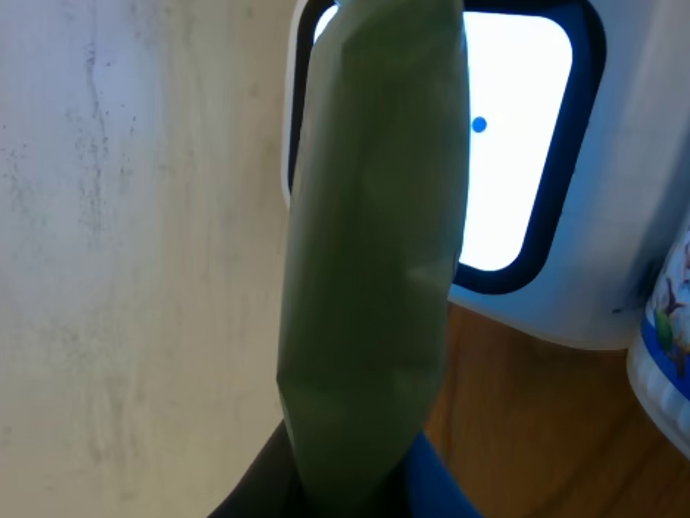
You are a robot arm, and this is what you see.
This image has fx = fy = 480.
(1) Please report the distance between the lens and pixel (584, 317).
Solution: 11.5 centimetres
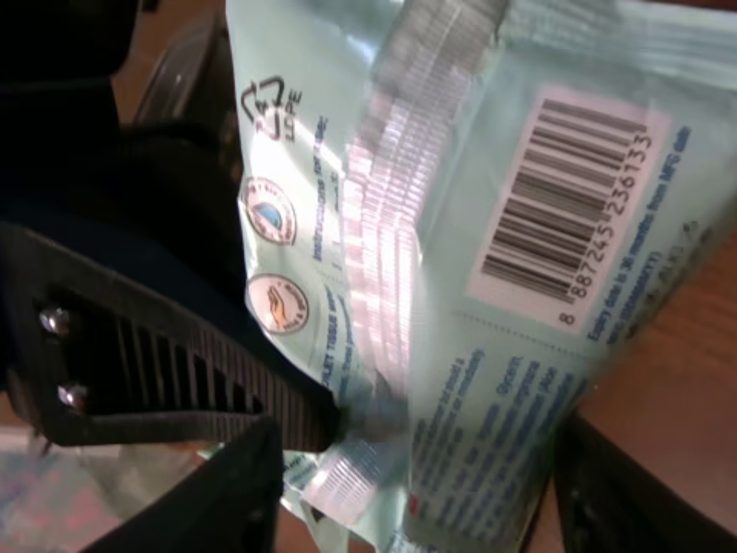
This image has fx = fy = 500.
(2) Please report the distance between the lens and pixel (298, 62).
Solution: 8.1 centimetres
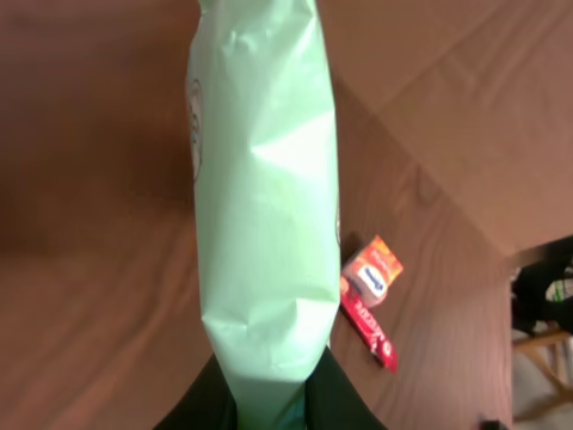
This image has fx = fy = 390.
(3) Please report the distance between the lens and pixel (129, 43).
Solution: 39.9 centimetres
